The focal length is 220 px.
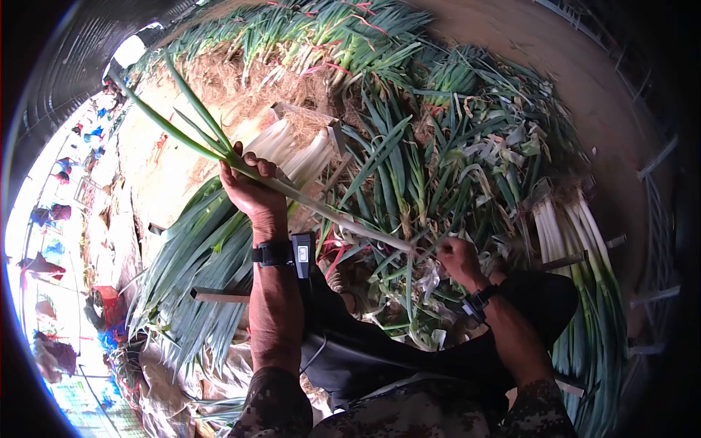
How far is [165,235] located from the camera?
517 mm

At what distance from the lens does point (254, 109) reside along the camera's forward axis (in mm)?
1269

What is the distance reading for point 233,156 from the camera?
0.32 meters

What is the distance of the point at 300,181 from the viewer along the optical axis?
67.7 cm

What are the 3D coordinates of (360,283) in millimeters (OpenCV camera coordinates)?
(52, 249, 823)

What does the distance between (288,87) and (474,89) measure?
41.28 inches

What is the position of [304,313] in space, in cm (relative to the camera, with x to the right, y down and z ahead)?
(-7.0, 15.9, 34.3)

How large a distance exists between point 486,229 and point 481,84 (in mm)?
885

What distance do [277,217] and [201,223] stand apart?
395mm

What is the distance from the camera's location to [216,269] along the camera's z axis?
526 millimetres

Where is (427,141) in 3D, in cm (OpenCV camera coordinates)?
(35.2, -33.3, 89.3)

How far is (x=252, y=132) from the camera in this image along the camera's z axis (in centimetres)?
119.6

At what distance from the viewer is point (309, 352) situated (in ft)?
1.16

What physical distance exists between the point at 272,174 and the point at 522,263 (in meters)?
0.79

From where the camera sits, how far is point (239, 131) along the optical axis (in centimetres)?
123.9

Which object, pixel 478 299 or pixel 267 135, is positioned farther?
pixel 267 135

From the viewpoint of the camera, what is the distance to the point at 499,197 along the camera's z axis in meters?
0.74

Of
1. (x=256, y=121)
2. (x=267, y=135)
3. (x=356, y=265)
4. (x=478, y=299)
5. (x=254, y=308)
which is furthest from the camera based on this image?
(x=256, y=121)

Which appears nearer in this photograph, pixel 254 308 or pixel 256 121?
pixel 254 308

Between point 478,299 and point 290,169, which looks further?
point 290,169

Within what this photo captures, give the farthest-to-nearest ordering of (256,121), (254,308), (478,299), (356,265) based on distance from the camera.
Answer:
(256,121), (356,265), (478,299), (254,308)

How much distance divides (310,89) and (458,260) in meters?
1.08

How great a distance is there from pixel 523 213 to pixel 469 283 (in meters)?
0.46
